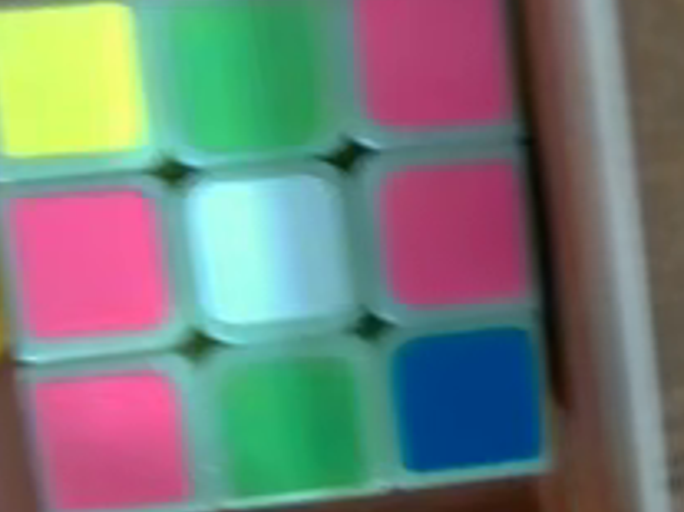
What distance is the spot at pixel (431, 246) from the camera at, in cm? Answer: 12.2
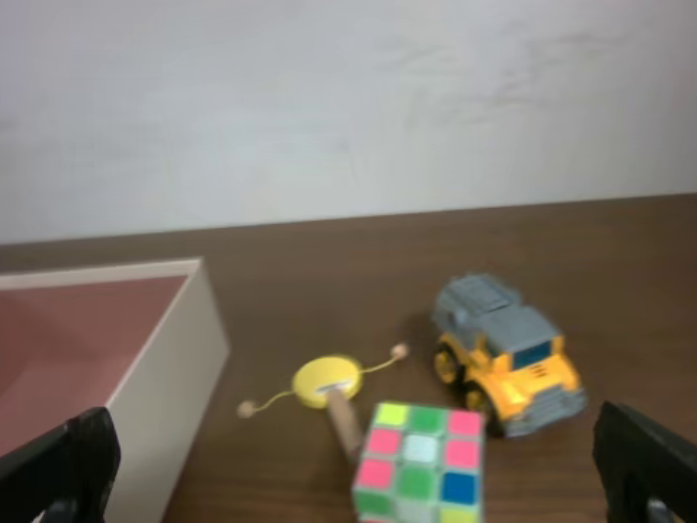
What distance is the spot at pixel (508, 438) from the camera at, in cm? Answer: 29.7
